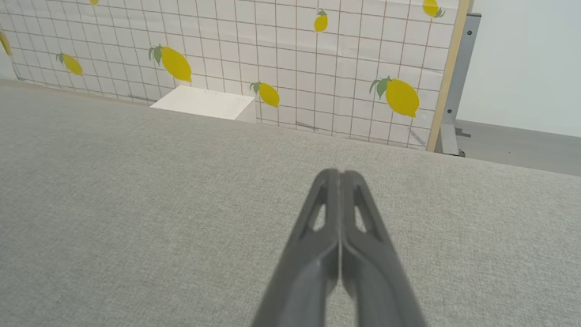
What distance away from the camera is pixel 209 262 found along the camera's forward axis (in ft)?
0.960

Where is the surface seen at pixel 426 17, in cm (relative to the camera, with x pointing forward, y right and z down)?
(78.8, 28.8, -30.8)

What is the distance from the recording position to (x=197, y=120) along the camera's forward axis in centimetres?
48.5

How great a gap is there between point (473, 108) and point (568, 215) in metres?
0.790

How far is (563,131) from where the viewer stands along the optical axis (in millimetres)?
1010

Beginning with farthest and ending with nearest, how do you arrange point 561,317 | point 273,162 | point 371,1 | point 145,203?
point 371,1 > point 273,162 > point 145,203 > point 561,317

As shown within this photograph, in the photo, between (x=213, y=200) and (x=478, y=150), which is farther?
(x=478, y=150)

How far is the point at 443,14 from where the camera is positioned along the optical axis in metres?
0.773

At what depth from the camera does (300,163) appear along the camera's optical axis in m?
0.403

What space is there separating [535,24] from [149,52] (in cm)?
99.3

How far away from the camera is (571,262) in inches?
11.51

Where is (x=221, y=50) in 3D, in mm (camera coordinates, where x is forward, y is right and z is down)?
(989, -171, -287)

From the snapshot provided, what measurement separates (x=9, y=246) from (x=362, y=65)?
754 millimetres

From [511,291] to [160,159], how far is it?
1.086 feet

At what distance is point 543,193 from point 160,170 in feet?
1.245

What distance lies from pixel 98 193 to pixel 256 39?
0.673m

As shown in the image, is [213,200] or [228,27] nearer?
[213,200]

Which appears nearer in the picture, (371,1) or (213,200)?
(213,200)

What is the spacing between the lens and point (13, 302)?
0.885 feet

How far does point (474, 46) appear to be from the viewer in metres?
0.961

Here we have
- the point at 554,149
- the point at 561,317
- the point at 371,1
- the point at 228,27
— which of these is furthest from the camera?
the point at 554,149

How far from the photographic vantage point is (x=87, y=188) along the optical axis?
1.196 feet

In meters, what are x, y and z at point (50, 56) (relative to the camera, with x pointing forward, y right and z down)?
(1.182, -0.702, -0.315)
